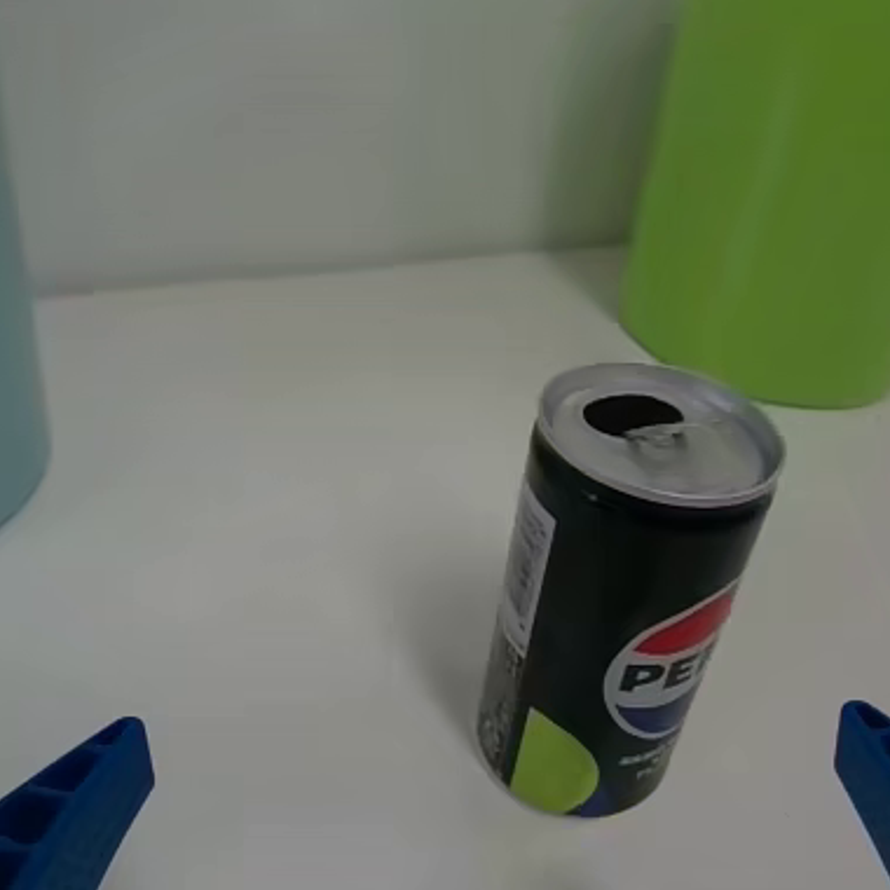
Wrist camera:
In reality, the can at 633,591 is 4.9cm wide.
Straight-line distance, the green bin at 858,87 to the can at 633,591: 25.7cm.
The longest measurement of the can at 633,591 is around 11.3cm.
